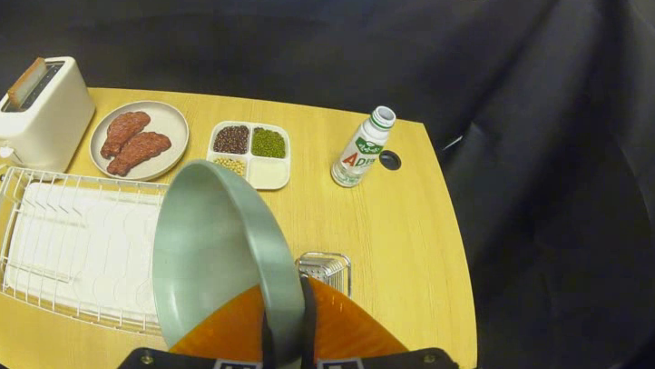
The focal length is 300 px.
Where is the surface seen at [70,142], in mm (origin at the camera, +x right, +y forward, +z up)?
(-477, 397, 82)

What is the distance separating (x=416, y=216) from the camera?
1.915 feet

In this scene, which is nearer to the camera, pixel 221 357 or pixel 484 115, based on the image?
pixel 221 357

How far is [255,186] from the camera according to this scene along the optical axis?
50.5cm

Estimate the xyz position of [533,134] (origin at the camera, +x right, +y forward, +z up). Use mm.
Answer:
(603, 697, 151)

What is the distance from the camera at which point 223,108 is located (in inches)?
23.64

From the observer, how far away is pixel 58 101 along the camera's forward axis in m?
0.329

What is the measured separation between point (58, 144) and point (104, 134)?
112 mm

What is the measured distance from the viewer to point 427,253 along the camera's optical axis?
0.539 meters

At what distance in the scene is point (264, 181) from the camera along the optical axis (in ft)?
1.692

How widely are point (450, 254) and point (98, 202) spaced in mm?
659

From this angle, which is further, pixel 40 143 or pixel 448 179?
pixel 448 179

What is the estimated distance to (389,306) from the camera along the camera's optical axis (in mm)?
456

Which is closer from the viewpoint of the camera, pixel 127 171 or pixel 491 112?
pixel 127 171

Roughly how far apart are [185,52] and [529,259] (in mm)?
1148

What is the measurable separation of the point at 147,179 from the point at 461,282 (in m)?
0.622

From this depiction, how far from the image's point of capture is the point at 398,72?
2.362ft
